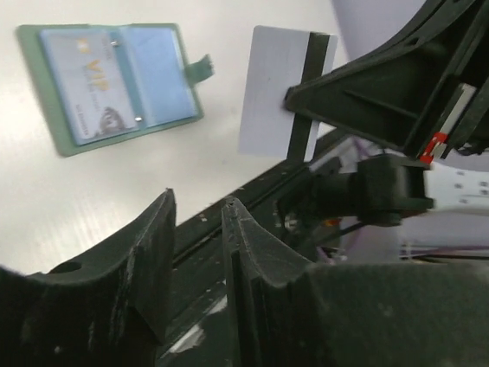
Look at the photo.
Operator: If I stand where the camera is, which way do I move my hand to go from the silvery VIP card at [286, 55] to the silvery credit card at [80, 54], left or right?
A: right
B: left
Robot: B
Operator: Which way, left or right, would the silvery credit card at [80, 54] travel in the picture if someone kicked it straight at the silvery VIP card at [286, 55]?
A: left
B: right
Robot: B
